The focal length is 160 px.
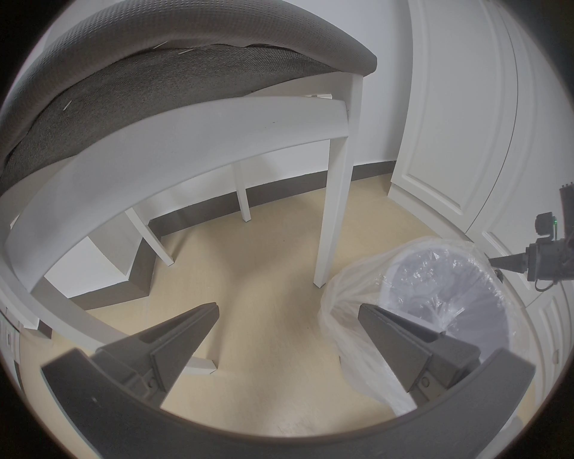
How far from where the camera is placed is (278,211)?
24.99 inches

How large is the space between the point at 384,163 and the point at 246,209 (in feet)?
2.915

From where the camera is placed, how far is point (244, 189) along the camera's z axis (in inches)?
20.12

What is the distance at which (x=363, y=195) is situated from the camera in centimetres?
70.5

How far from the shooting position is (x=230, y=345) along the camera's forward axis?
11.26 inches

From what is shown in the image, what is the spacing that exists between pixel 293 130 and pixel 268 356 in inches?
15.11

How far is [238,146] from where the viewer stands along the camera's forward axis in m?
0.084

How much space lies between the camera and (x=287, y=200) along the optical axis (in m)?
0.689

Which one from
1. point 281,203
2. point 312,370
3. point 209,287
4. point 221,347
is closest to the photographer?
point 312,370

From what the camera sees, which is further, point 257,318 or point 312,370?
point 257,318

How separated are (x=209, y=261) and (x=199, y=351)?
0.878 ft

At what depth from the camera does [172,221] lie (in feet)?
1.774

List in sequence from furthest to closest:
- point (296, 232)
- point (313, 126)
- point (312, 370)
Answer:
point (296, 232)
point (312, 370)
point (313, 126)

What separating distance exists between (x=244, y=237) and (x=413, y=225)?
680 mm

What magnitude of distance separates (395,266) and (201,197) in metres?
0.624

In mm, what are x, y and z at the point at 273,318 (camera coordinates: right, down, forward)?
(-30, 209, 334)

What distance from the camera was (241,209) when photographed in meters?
0.558

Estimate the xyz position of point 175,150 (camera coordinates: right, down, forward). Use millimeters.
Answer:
(-56, -40, 62)

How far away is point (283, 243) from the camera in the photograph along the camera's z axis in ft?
1.659

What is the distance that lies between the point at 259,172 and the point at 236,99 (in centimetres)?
54.6

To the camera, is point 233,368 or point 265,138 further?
point 233,368

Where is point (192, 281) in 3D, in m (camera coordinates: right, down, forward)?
(-0.282, 0.155, 0.408)

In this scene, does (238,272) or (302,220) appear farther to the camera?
(302,220)
